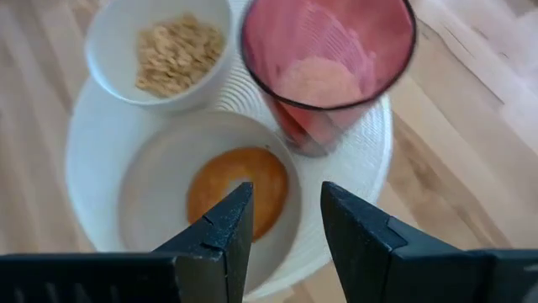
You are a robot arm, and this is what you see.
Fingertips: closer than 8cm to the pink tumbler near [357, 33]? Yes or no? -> no
